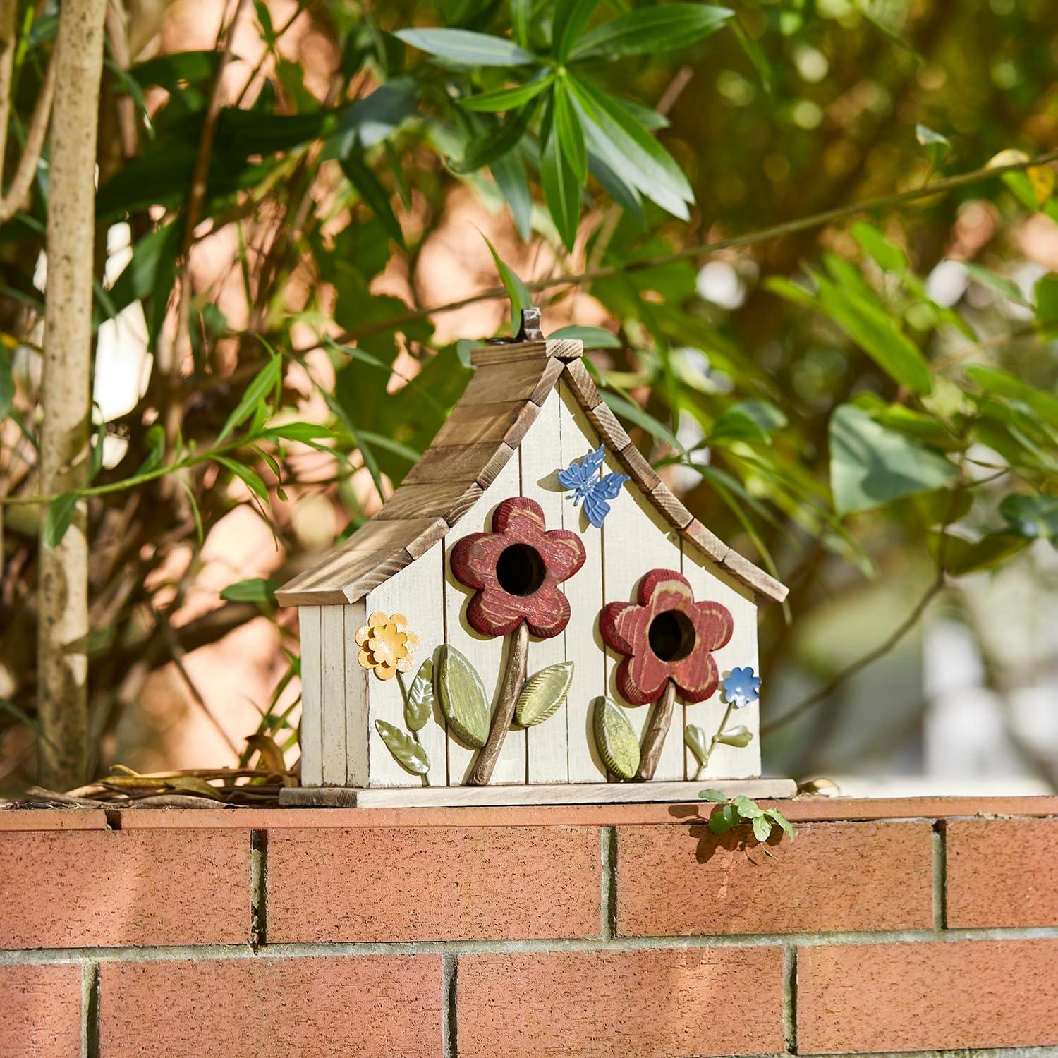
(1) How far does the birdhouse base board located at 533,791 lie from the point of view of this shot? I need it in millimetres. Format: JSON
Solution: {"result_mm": 1117}
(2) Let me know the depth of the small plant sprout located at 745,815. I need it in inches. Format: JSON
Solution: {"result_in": 44.7}
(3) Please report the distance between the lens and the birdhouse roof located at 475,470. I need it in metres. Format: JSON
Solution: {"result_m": 1.127}
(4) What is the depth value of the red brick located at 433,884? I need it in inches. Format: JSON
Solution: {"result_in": 43.8}
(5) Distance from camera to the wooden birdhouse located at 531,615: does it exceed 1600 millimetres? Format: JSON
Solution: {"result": false}
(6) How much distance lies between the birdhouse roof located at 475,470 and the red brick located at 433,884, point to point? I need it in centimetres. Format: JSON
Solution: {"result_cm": 22.3}
